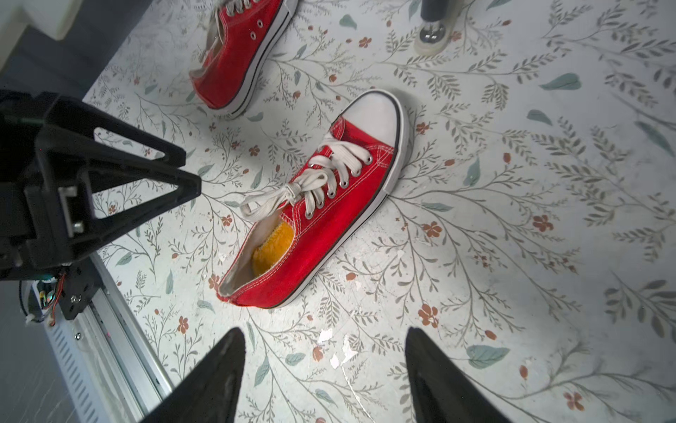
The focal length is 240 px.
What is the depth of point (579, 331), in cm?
18.7
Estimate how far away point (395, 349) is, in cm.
22.2
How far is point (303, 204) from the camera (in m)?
0.204
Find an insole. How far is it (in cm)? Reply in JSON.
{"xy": [268, 253], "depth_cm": 23.5}
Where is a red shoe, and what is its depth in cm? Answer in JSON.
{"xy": [313, 212], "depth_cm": 21.0}
